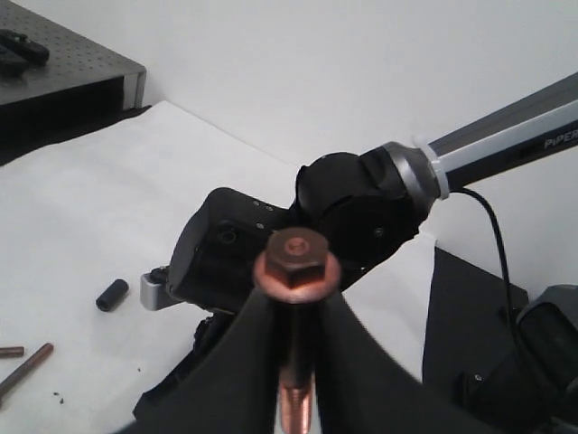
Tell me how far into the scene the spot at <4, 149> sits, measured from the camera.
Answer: 638 millimetres from the camera.
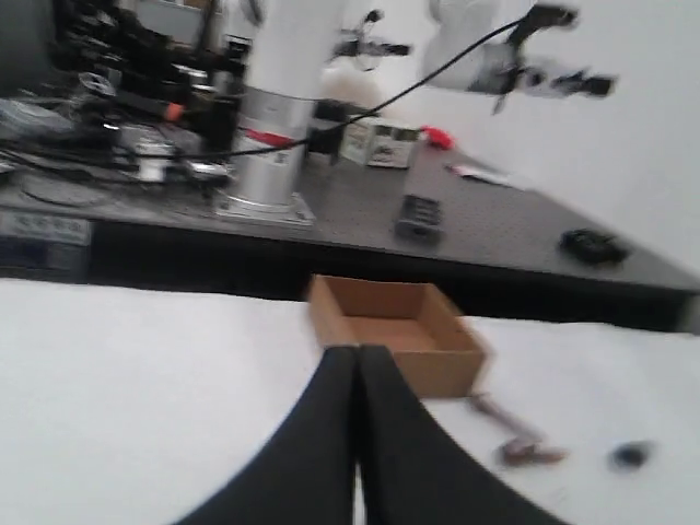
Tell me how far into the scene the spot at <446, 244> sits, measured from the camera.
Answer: 777 millimetres from the camera.
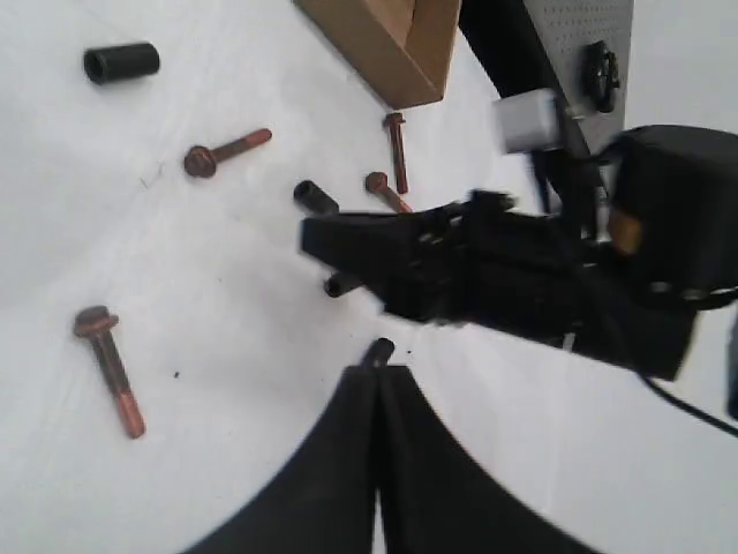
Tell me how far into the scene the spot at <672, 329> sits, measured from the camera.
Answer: 239 millimetres from the camera.
